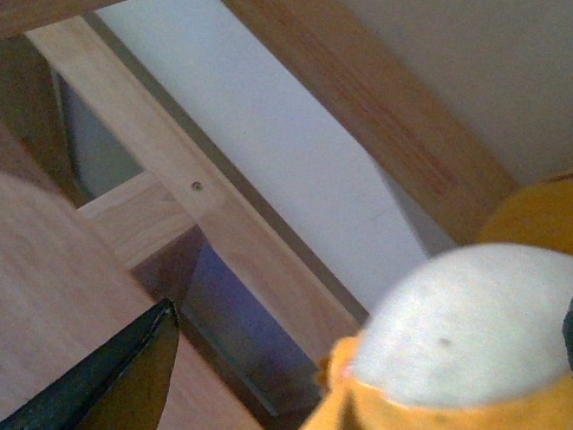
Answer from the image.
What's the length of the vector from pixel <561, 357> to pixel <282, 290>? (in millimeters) 407 mm
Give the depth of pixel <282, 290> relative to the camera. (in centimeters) 49.7 cm
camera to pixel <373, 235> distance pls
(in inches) 17.5 in
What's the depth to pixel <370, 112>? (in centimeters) 28.9 cm
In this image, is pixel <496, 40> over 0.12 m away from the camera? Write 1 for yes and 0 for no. 1
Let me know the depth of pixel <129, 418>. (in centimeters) 8.5 cm
